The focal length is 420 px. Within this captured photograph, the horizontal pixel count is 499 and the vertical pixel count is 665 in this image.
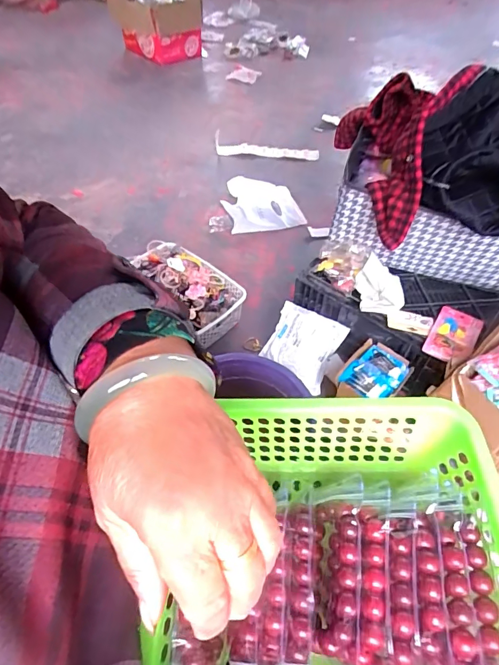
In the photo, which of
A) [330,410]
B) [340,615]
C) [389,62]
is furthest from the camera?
[389,62]

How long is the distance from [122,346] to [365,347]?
0.74 m

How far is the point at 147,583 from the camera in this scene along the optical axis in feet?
0.64

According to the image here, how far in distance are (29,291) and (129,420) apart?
0.429 feet

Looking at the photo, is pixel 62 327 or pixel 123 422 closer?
pixel 123 422

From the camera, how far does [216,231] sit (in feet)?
4.35

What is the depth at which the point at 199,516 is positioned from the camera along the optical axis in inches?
7.06

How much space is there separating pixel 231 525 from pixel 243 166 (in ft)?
5.33

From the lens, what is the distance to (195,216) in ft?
4.66

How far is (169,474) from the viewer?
188mm

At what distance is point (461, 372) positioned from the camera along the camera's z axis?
2.181ft

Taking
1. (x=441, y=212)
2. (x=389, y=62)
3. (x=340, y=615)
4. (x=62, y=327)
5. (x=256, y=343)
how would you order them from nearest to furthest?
(x=62, y=327) → (x=340, y=615) → (x=441, y=212) → (x=256, y=343) → (x=389, y=62)

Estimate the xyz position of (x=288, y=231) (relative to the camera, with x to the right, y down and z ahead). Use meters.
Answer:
(0.122, -0.314, 1.293)

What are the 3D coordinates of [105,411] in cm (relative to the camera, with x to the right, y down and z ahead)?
(-6.9, 3.8, 20.1)

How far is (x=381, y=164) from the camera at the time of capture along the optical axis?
3.016ft

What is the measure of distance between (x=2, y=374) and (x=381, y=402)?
255mm

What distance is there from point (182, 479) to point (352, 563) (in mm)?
158

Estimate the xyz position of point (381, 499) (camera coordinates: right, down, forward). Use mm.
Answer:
(93, 119, 296)

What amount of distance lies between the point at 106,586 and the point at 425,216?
0.75 meters

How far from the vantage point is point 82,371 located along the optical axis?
0.22 metres

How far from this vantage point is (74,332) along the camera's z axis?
0.23 meters

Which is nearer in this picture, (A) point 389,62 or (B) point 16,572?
(B) point 16,572

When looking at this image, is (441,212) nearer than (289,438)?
No
